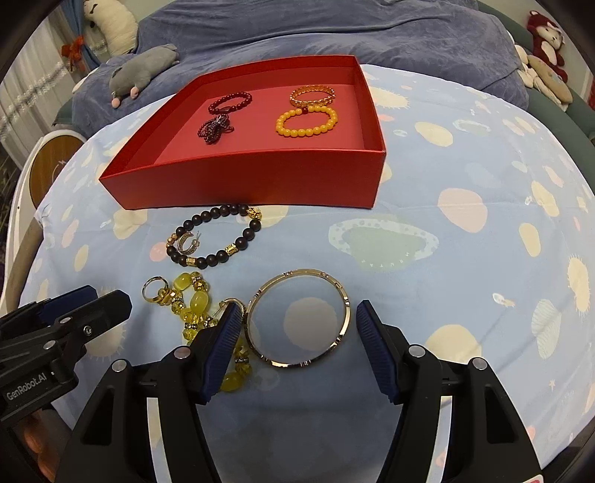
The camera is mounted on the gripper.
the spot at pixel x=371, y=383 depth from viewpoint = 103 mm
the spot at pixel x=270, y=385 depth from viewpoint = 109 mm
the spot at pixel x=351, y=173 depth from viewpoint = 127 mm
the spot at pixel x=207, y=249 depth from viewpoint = 155 mm
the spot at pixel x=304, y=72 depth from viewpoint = 254 mm
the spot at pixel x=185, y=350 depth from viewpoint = 73 mm
